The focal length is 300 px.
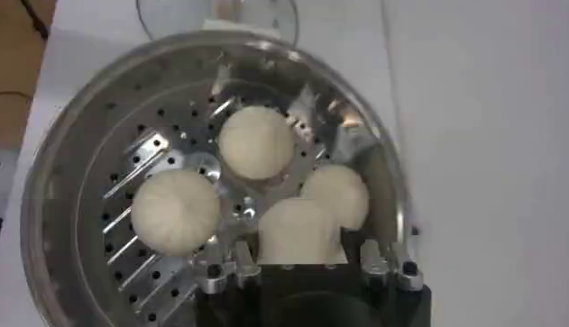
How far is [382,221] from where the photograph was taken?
0.930 feet

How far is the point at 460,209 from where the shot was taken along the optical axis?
453 millimetres

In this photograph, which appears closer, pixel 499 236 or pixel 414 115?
pixel 499 236

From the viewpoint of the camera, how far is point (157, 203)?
0.812 feet

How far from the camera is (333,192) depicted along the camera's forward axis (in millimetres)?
291

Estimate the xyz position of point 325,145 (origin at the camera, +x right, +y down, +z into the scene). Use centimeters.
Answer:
(4.6, -2.0, 32.6)

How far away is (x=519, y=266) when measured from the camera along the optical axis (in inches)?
14.22

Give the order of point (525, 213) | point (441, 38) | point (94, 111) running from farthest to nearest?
point (441, 38) > point (525, 213) > point (94, 111)

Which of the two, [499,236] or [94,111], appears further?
[499,236]

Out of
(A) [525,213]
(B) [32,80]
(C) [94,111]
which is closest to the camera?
(C) [94,111]

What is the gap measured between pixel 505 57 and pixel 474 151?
0.135 m

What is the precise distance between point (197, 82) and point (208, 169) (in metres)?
0.088

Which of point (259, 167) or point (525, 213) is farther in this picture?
point (525, 213)

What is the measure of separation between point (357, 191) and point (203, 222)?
0.147m

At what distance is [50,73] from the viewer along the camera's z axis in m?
0.426

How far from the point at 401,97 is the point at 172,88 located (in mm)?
464

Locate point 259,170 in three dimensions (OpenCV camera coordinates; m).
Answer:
(-0.024, 0.007, 0.282)

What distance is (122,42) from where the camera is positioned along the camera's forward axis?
0.471 metres

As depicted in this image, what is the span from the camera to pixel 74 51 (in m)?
0.445

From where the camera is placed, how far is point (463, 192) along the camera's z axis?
17.74 inches

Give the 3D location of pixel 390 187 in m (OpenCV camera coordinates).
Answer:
(0.102, 0.023, 0.280)

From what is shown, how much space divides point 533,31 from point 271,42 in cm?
34.3

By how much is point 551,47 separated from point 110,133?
497 mm
